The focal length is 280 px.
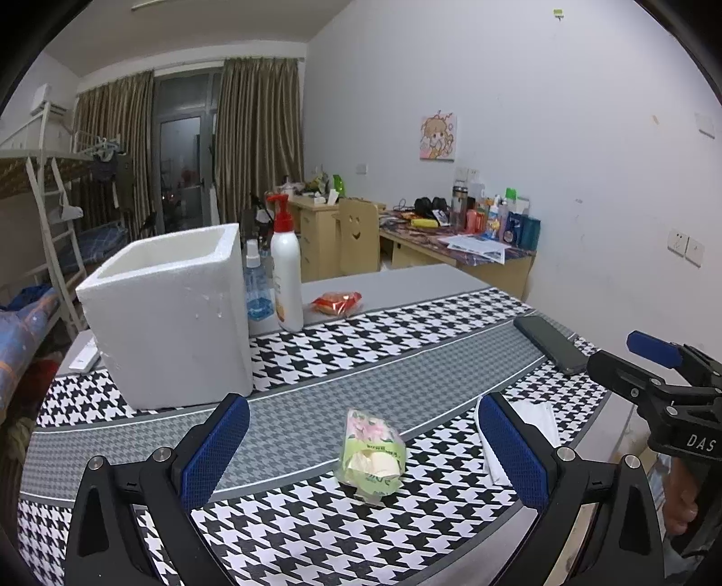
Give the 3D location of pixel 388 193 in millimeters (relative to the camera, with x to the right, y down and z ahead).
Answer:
(190, -902, 1934)

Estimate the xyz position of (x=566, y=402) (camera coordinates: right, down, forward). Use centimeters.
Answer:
(26.9, 11.7, 28.0)

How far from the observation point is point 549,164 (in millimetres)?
878

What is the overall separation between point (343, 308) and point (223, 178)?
3513mm

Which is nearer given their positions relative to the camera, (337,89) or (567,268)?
(567,268)

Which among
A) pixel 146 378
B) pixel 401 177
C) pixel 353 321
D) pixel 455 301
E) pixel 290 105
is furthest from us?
pixel 290 105

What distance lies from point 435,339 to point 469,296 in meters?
0.201

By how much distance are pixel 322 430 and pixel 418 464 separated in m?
0.098

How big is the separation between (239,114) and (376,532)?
13.170 feet

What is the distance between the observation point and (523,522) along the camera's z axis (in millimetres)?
157

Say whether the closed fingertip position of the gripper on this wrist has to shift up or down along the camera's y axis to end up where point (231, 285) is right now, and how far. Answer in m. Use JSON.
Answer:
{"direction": "up", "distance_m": 0.060}

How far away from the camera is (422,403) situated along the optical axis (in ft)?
0.964

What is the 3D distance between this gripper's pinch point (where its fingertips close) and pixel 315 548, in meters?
0.145

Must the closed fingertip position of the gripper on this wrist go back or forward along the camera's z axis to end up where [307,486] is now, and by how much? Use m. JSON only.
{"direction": "forward", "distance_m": 0.068}

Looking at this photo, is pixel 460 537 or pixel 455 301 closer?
pixel 460 537

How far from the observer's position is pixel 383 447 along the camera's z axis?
0.217 m

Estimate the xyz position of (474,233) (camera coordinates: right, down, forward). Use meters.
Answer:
(0.517, -0.373, 1.183)

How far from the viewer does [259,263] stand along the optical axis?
0.408 m

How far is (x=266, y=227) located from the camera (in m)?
2.896

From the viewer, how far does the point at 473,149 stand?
120.1cm

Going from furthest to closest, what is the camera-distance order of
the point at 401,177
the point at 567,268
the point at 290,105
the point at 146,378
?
the point at 290,105 > the point at 401,177 > the point at 567,268 > the point at 146,378

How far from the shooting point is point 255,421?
0.257 m

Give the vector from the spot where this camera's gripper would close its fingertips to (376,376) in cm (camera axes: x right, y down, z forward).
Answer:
(1.6, 4.1, 20.2)

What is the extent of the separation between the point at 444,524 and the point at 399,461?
0.069 metres

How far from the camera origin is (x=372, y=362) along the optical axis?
356mm

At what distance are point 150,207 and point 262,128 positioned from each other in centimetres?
180.1

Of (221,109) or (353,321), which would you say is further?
(221,109)
